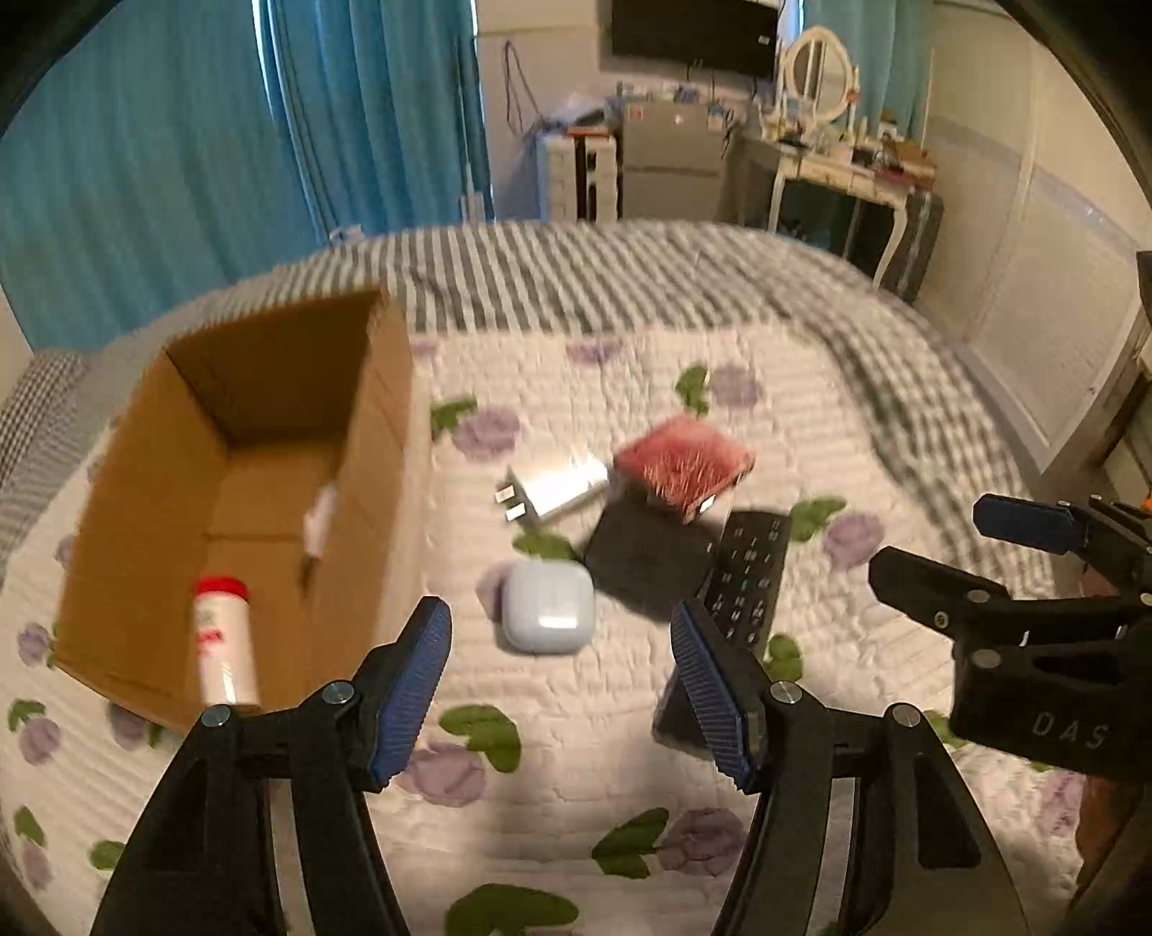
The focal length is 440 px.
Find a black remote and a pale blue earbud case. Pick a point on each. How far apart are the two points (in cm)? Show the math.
Black remote: pixel (745, 579), depth ~ 23.0 cm
Pale blue earbud case: pixel (546, 615), depth ~ 21.4 cm
Offset in the image plane ~ 11.1 cm
Depth offset = 23.0 - 21.4 = 1.6 cm
Distance = sqrt(offset in the image plane**2 + depth offset**2) = sqrt(11.1**2 + 1.6**2) = 11.2 cm
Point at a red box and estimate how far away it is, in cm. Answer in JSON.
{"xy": [681, 469], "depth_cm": 25.9}
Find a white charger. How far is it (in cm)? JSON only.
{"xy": [550, 490], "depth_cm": 26.0}
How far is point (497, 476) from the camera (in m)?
0.278
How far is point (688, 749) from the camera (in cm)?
18.4
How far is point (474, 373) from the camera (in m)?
0.314
